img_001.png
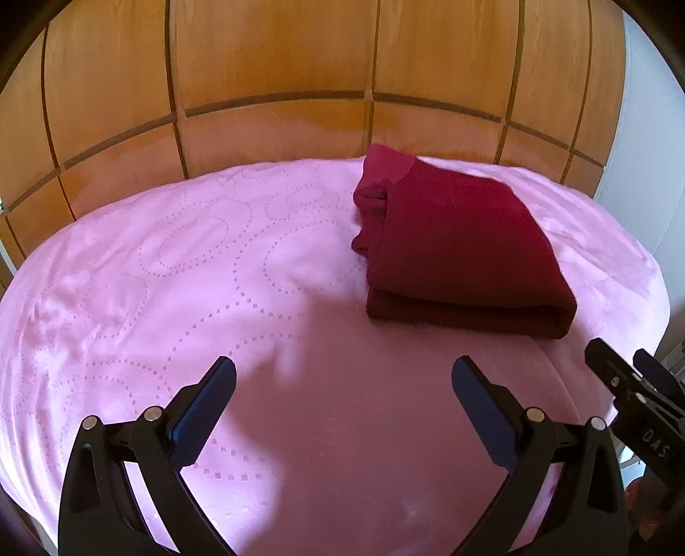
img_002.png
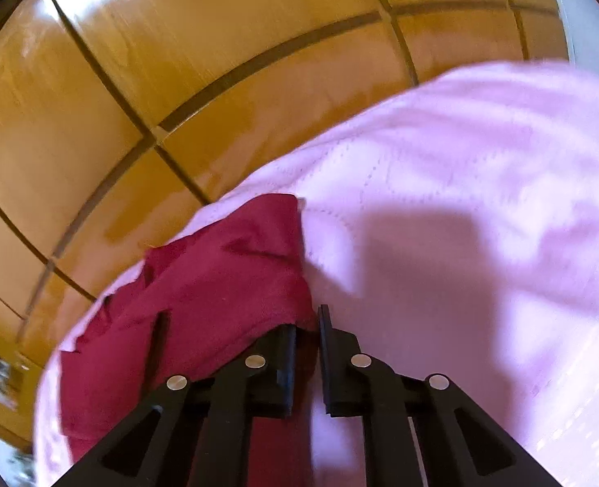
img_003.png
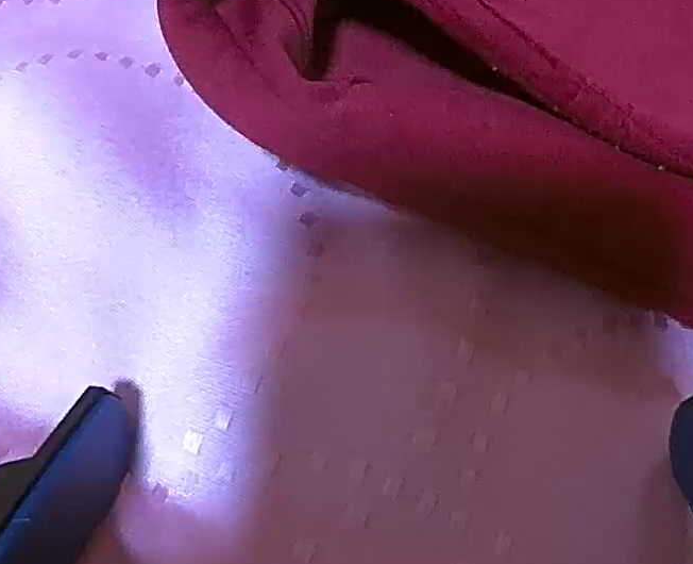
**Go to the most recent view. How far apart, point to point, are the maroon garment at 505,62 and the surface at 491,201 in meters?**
The surface at 491,201 lies at a distance from the maroon garment at 505,62 of about 0.029 metres.

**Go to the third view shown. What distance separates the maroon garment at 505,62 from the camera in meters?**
Measured from the camera, the maroon garment at 505,62 is 0.121 metres away.

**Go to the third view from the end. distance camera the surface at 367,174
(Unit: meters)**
As far as I can tell, the surface at 367,174 is 0.277 metres from the camera.

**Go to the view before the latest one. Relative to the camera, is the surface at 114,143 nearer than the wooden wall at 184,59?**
No

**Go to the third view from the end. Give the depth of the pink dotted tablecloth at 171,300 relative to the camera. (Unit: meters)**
Measured from the camera, the pink dotted tablecloth at 171,300 is 0.220 metres away.

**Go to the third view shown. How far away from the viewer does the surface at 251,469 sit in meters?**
The distance between the lens and the surface at 251,469 is 0.097 metres.

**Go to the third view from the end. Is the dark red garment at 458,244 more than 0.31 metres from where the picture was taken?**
No

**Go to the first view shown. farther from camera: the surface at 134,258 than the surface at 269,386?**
Yes

